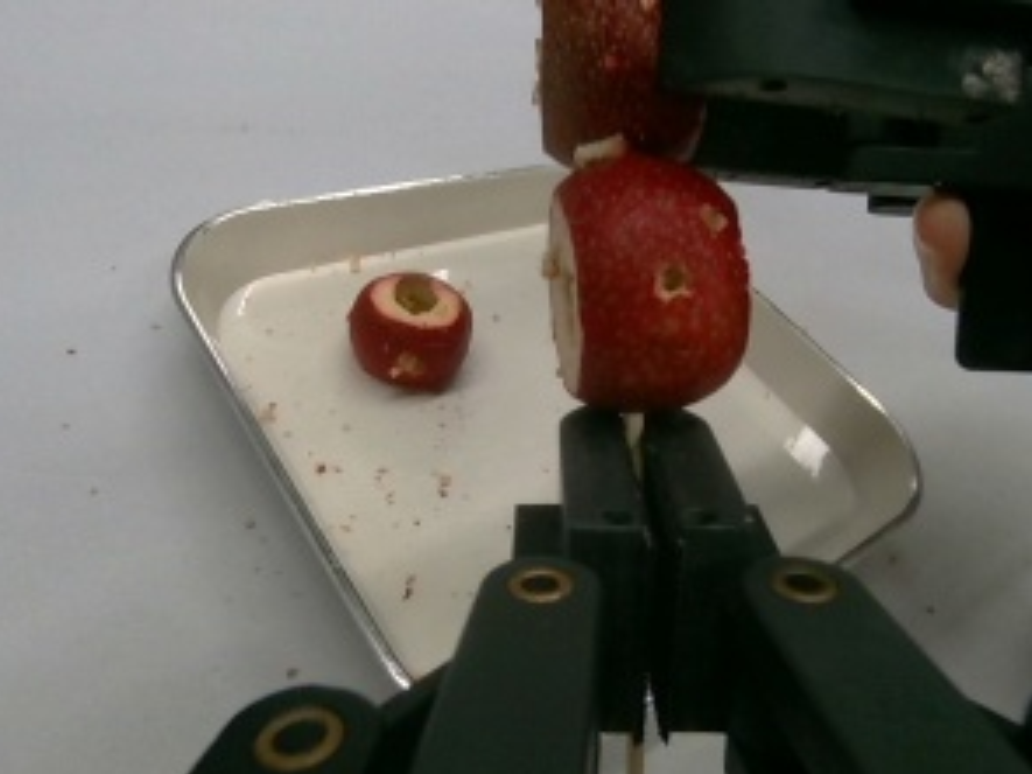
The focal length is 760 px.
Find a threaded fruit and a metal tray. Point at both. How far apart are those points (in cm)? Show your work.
Threaded fruit: at (648, 285), depth ≈ 8.1 cm
Metal tray: at (264, 236), depth ≈ 19.3 cm
Offset across the image ≈ 9.0 cm
Depth offset = 19.3 - 8.1 = 11.2 cm
Straight-line distance = sqrt(offset across the image^2 + depth offset^2) = sqrt(9.0^2 + 11.2^2) = 14.4 cm
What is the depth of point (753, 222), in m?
0.298
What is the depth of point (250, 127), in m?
0.246
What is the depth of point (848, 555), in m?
0.168
